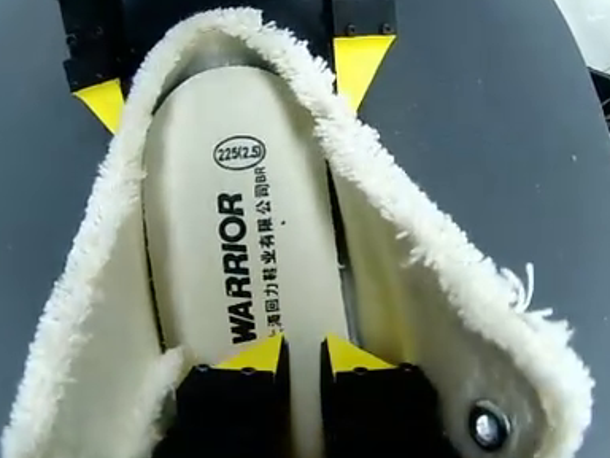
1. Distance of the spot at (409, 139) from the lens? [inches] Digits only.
5.4
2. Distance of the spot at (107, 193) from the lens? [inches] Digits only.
2.8
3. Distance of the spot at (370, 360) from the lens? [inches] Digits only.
3.3
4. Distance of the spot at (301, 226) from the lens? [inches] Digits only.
4.2
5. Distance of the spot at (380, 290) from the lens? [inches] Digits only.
3.5
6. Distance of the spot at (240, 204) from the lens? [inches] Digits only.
4.2
